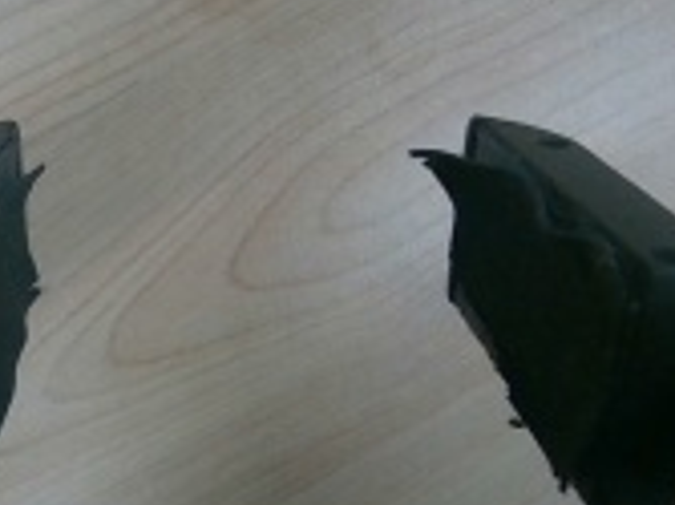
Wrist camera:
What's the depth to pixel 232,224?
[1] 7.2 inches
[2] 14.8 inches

[1] 7.2 inches

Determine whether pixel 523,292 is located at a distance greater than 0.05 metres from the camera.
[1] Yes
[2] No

[1] Yes

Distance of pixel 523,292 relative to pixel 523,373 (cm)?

0.9 centimetres

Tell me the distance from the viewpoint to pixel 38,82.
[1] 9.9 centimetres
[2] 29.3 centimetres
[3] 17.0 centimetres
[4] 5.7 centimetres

[3] 17.0 centimetres

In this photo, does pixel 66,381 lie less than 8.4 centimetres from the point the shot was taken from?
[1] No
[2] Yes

[1] No

